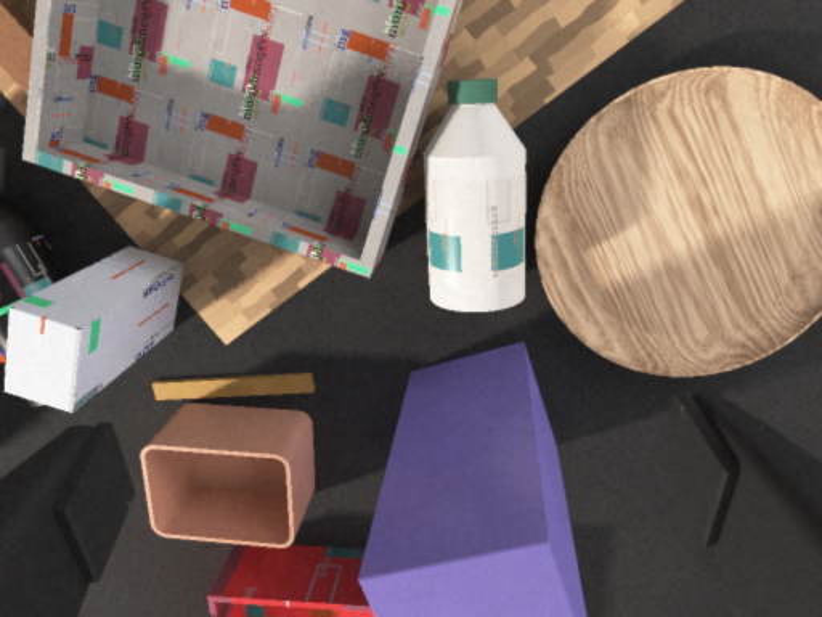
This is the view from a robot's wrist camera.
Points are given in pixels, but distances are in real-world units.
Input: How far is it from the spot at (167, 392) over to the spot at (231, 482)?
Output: 0.094 m
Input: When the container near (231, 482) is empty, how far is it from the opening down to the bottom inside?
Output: 0.060 m
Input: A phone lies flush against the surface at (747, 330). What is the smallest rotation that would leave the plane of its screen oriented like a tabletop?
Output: 20 deg
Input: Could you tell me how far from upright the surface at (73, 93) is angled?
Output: 0 deg
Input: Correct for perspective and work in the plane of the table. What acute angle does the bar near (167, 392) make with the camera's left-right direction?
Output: 6 deg
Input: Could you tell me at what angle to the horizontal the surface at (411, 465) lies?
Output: 90 deg
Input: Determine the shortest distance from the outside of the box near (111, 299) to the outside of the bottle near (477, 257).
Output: 0.185 m
